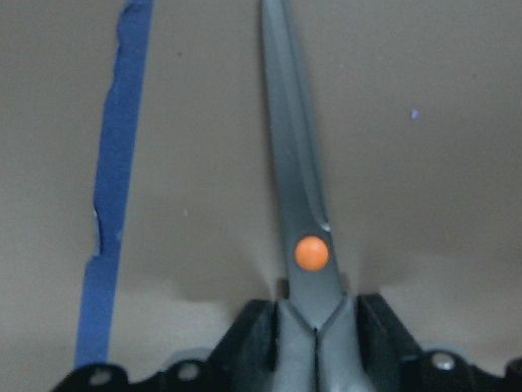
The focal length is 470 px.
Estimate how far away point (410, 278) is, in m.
0.151
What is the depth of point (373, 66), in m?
0.139
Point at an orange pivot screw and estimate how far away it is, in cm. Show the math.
Pixel: (312, 252)
Endpoints: (311, 236), (311, 270)
Apparent size = 270 - 236 = 34 px
Physical size ≈ 1.0 cm
Distance from the camera = focal length * physical size / apparent size = 470 * 1.0 / 34 = 13.8 cm
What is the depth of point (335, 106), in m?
0.140
